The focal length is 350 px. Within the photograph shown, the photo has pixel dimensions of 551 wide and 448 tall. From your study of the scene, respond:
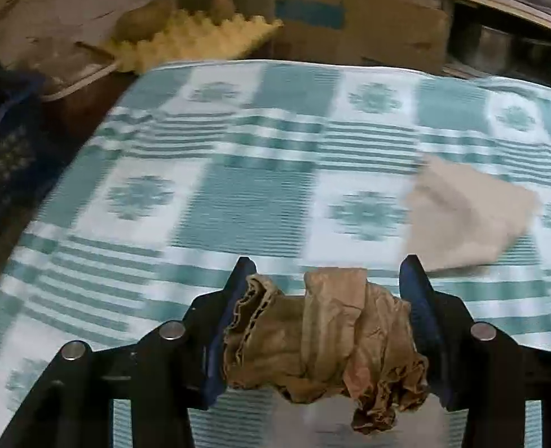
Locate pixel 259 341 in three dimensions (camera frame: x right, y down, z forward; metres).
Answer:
(-0.005, 0.032, 0.091)

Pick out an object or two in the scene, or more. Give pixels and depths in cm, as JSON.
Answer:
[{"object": "crumpled brown paper", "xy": [327, 351], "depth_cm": 8.8}, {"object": "pale folded paper", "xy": [474, 218], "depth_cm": 17.7}, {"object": "worktop", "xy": [259, 210], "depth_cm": 22.4}]

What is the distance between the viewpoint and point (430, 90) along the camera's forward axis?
312 mm

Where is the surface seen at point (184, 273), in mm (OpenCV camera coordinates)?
(-53, 29, 194)

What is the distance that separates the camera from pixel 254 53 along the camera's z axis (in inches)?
24.28

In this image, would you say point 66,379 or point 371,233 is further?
point 371,233

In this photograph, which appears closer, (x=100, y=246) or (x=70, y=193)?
(x=100, y=246)

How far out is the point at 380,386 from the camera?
0.267ft

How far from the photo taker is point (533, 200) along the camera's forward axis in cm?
18.6

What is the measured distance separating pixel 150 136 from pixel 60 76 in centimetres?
20.7

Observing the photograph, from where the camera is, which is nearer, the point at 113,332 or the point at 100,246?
the point at 113,332

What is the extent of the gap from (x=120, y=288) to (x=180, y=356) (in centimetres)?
13.1

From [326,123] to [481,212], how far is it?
158 mm

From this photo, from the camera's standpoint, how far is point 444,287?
7.04 inches

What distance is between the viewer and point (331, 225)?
0.21 meters

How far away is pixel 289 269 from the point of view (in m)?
0.19

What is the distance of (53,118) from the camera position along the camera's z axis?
360mm

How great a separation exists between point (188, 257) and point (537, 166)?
29.5 cm
